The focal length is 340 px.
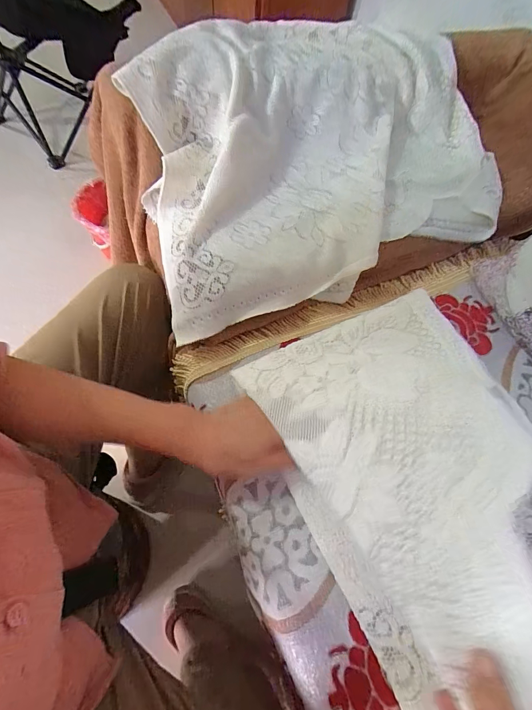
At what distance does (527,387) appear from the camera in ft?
1.528

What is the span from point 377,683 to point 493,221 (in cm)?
63.8

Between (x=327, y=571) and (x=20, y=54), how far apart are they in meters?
1.786

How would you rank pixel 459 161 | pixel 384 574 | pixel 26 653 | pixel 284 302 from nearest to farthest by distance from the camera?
pixel 26 653 < pixel 384 574 < pixel 284 302 < pixel 459 161

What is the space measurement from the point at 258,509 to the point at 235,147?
49.5 cm

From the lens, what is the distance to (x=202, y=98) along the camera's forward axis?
528 millimetres

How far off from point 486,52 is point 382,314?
656 mm

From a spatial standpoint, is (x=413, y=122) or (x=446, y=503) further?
(x=413, y=122)

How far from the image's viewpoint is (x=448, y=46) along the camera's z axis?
60.1 centimetres

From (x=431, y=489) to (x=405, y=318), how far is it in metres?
0.260

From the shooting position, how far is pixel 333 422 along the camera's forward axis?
1.120 feet

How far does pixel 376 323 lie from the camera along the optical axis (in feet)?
1.560

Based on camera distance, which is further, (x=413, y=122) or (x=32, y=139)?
(x=32, y=139)

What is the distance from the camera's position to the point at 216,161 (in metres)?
0.506

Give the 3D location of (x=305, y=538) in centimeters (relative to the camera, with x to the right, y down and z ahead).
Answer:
(4.2, 19.5, 36.5)

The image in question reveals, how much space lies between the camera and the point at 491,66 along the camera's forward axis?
2.299ft

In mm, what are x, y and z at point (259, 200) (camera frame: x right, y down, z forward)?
(-9, -232, 514)

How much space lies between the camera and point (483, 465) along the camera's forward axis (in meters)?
0.290

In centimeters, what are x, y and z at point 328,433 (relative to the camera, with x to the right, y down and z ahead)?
(6.1, 7.7, 33.5)

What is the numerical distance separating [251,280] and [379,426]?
0.248 meters

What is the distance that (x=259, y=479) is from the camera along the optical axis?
1.301 ft

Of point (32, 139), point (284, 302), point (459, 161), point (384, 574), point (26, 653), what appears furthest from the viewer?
point (32, 139)

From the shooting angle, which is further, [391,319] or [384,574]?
[391,319]
